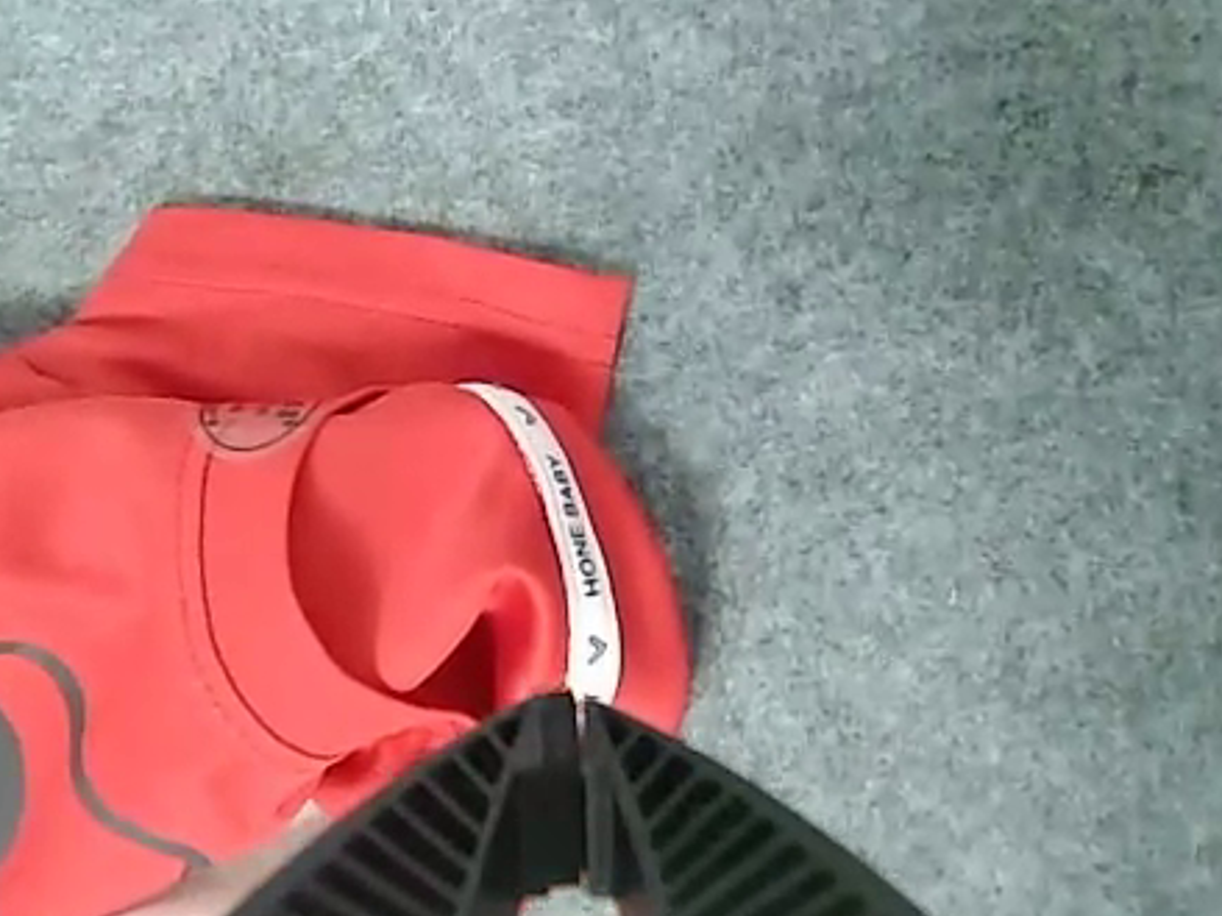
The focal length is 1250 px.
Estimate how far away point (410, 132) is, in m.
0.26
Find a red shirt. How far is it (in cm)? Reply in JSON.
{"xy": [79, 563], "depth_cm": 21.8}
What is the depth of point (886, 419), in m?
0.25
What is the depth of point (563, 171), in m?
0.26
